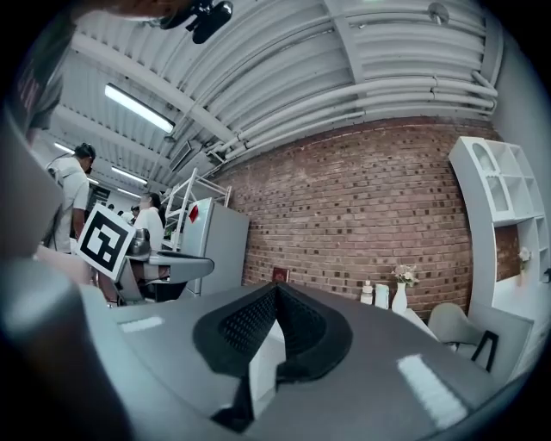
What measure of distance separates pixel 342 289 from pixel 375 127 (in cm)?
160.8

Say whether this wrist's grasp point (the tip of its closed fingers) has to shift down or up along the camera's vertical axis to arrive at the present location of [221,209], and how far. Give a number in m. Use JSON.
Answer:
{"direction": "up", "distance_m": 0.130}

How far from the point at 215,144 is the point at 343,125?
201.1 centimetres

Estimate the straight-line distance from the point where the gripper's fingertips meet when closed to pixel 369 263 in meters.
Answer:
1.034

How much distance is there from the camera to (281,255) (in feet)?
4.091

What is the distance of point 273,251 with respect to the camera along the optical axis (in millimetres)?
1311

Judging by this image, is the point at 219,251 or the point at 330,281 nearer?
the point at 330,281

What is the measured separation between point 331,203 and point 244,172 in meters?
1.472

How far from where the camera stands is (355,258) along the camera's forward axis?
0.883m

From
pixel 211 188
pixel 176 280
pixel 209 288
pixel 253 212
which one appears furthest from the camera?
pixel 211 188

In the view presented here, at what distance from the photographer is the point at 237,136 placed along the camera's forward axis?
5.150ft

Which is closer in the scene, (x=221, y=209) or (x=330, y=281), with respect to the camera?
(x=330, y=281)

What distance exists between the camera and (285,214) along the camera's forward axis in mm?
1353

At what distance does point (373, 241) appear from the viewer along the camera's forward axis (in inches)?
33.19

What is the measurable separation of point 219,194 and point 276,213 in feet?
3.701

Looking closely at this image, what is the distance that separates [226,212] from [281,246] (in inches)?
25.47

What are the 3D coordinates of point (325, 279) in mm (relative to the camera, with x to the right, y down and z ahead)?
(395, 502, 961)

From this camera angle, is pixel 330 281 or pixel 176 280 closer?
pixel 176 280

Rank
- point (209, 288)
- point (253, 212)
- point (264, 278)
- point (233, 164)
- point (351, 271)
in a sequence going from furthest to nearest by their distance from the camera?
point (233, 164) → point (253, 212) → point (264, 278) → point (209, 288) → point (351, 271)

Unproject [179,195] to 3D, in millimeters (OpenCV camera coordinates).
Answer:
(-1755, -392, 1998)

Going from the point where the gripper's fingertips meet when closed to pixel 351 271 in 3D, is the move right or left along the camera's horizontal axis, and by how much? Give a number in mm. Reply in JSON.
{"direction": "right", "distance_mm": 576}

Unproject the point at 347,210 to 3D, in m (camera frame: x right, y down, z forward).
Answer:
(0.592, -0.060, 1.017)

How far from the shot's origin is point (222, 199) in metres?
1.993

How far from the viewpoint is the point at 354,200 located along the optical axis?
1002 mm

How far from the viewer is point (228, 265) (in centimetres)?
121.0

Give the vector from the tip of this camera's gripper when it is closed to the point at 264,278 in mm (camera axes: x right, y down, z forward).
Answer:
(-122, 579, 1163)

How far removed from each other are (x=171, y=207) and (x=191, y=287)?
2.574 meters
